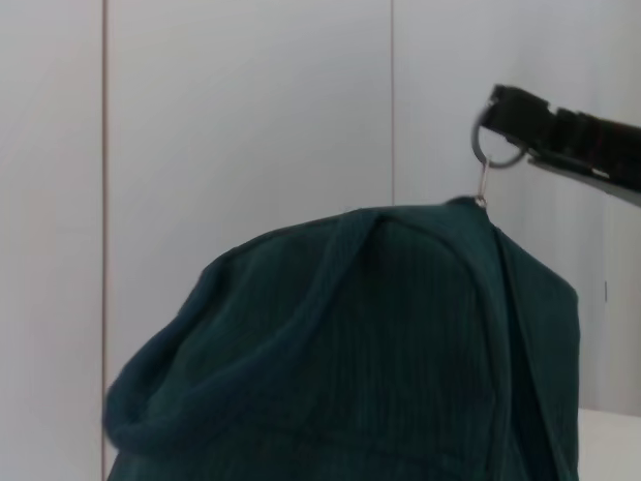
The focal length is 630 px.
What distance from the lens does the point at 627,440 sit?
2.176ft

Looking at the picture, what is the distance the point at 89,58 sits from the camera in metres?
0.475

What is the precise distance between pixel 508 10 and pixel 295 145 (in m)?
0.519

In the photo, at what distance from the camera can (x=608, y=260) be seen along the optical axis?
1263 mm

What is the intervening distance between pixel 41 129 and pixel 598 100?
1.085m

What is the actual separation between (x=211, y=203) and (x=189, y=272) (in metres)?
0.064

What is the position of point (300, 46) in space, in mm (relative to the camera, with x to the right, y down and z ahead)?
(-20, -195, 633)

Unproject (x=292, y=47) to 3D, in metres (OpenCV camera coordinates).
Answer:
(-0.028, -0.192, 0.626)

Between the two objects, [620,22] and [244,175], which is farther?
[620,22]

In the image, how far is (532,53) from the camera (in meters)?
1.021

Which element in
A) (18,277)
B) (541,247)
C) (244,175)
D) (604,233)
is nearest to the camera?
(18,277)

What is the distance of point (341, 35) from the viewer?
2.231ft

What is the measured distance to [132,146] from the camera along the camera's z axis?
497 millimetres

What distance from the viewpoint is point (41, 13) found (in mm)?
451

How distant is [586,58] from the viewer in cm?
118.6

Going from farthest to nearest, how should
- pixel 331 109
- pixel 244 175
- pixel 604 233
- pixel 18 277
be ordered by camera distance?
pixel 604 233 > pixel 331 109 > pixel 244 175 > pixel 18 277

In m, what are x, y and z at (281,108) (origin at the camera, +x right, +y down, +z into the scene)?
(-0.038, -0.129, 0.613)

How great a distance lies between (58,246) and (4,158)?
70 millimetres

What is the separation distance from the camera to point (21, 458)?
1.442ft

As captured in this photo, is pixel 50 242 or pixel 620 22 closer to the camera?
pixel 50 242

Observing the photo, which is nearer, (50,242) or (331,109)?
(50,242)

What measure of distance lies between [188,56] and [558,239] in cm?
77.4

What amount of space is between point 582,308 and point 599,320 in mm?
92
